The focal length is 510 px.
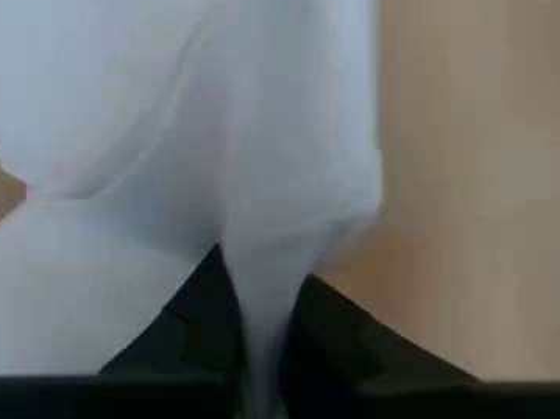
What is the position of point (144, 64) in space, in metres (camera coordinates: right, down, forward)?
(-0.036, -0.039, 0.129)

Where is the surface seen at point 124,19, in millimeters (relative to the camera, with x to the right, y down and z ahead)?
(-41, -50, 126)

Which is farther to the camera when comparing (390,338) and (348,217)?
(348,217)

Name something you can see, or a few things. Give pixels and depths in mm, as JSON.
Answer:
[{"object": "white cloth", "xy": [170, 103], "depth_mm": 131}]

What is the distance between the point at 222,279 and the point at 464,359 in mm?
112

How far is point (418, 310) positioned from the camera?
16.4 cm

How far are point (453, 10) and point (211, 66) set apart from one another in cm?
7.5

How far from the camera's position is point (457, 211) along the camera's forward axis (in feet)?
0.536

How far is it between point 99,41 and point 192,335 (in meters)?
0.092

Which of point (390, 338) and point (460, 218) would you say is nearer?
point (390, 338)

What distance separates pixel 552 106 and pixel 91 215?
0.468 feet

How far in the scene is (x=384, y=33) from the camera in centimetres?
14.9

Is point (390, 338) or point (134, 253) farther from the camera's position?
point (134, 253)

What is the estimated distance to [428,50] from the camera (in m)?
0.154

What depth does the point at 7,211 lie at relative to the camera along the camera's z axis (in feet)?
0.416

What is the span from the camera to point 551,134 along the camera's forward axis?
0.168 metres

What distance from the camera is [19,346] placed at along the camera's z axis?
0.429ft

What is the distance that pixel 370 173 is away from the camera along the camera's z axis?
0.502 feet
